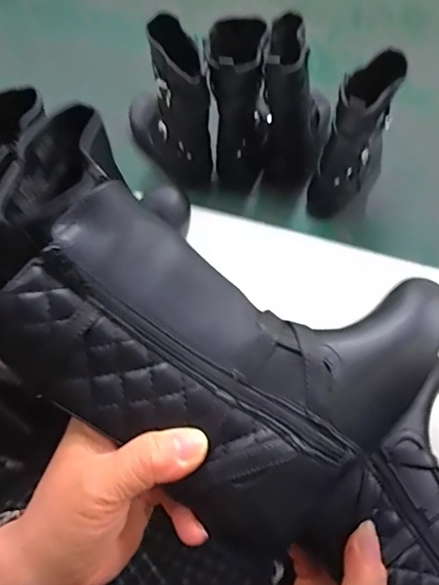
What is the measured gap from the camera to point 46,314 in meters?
0.249

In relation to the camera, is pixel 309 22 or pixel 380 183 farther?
pixel 309 22

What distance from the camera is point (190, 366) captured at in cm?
25.4

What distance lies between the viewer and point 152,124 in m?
0.653

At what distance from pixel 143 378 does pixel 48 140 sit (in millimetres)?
201

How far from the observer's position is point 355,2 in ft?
3.171

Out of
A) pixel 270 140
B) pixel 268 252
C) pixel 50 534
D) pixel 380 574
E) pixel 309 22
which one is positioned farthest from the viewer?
pixel 309 22

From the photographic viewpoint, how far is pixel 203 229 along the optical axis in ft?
1.815

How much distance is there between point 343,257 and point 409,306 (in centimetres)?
27.1

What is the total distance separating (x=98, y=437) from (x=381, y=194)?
0.536m

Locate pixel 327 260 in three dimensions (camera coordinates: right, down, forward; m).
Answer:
(0.123, -0.036, 0.544)

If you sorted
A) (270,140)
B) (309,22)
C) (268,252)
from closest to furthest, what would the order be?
(268,252) < (270,140) < (309,22)

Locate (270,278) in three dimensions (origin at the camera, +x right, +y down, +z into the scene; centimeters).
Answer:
(5.9, -1.6, 55.4)

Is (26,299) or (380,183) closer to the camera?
(26,299)

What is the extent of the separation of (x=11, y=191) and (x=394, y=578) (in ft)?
1.159

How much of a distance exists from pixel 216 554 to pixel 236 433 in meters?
0.344

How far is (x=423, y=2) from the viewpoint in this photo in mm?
987

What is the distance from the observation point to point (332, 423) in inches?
9.84

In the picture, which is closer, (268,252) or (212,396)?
(212,396)

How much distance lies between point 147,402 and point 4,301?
87 millimetres

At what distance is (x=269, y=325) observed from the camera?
26.4 centimetres

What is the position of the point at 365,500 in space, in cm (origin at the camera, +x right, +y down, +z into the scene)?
(10.0, 14.1, 34.1)

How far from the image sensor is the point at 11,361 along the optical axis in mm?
255
